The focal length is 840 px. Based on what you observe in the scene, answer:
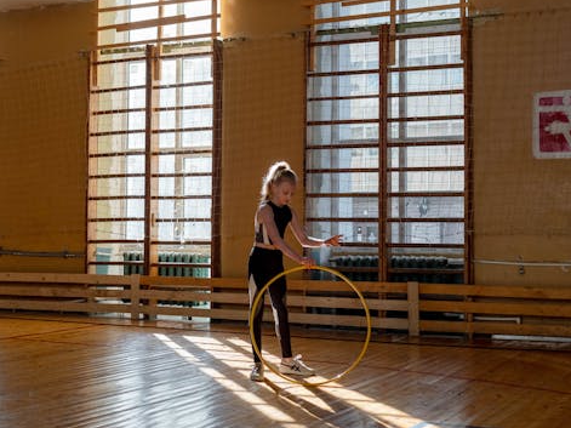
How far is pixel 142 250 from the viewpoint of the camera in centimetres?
1012

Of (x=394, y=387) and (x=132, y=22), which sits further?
(x=132, y=22)

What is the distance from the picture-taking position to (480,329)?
8.35 m

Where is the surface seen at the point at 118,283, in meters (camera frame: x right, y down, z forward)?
(-1.97, 0.81, 9.86)

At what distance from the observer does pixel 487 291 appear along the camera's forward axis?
8296mm

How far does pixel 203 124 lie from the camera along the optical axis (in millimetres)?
9811

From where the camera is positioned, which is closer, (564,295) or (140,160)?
(564,295)

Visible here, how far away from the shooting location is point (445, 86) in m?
8.70

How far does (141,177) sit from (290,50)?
242cm

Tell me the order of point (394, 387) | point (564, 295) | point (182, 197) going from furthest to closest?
point (182, 197) → point (564, 295) → point (394, 387)

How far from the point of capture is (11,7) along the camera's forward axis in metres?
10.8

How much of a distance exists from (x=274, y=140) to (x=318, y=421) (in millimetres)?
5293

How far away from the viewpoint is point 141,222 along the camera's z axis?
10.2 m

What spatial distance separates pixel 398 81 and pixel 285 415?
5.12 m

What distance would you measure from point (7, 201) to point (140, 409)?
268 inches

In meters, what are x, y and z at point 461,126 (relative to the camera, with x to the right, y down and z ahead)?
(1.78, -0.89, 8.66)

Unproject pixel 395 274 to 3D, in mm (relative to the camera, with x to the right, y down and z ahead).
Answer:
(1142, 628, 8868)

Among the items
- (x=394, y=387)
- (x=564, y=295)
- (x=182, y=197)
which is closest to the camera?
(x=394, y=387)

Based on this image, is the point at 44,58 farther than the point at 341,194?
Yes

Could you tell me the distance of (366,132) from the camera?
8997 millimetres

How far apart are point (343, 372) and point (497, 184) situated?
10.8 feet

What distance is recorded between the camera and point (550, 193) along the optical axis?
8.32 metres

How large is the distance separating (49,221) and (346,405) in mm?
6590
